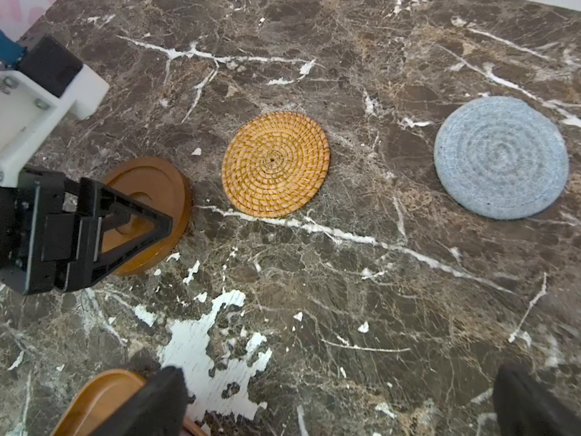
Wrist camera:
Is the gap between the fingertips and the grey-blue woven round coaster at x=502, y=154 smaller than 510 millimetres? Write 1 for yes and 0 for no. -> 1
